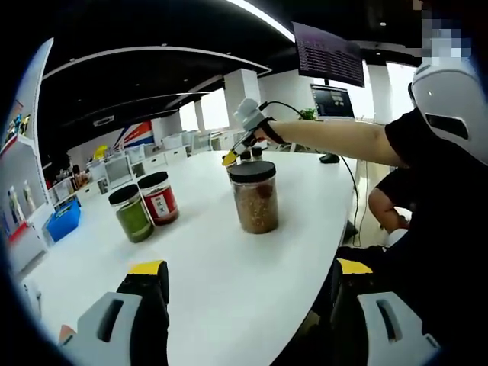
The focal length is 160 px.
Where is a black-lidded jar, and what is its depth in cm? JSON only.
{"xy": [252, 178], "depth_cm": 26.1}
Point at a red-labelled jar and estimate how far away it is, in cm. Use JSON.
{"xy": [155, 187], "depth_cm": 32.9}
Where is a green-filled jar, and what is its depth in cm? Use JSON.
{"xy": [126, 200], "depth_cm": 27.0}
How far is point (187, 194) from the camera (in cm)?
54.1
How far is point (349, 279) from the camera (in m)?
0.066
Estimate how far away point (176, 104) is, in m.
5.682
